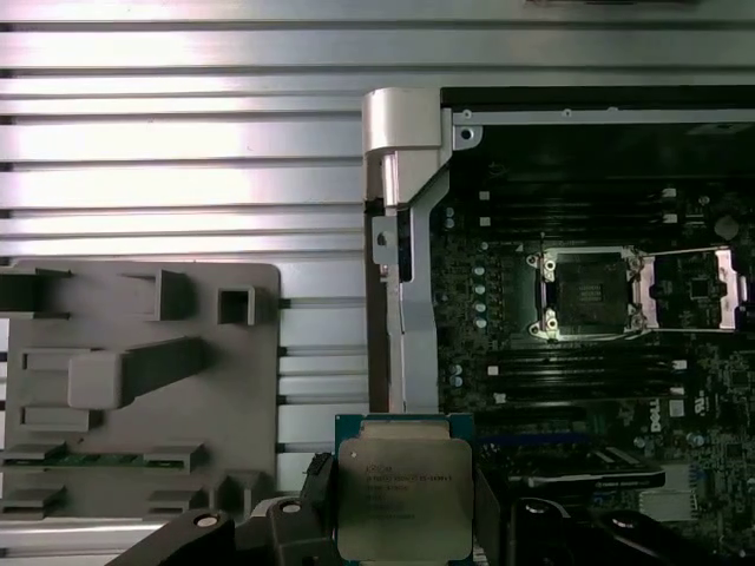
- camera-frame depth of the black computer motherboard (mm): 376
